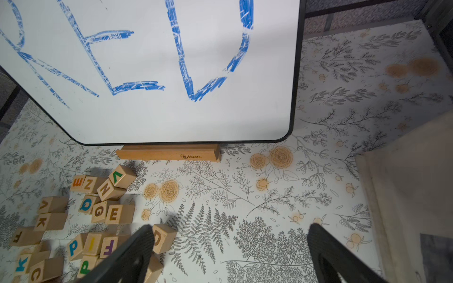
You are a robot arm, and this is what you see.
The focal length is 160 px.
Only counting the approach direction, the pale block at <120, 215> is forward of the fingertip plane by 5.1in.
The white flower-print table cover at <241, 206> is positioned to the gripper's right.
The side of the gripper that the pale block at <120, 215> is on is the left.
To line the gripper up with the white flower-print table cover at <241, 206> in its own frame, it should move 0.8in to the right and 4.7in down.
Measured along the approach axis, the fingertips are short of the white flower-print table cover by 5.1in.
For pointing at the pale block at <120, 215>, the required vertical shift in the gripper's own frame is down.
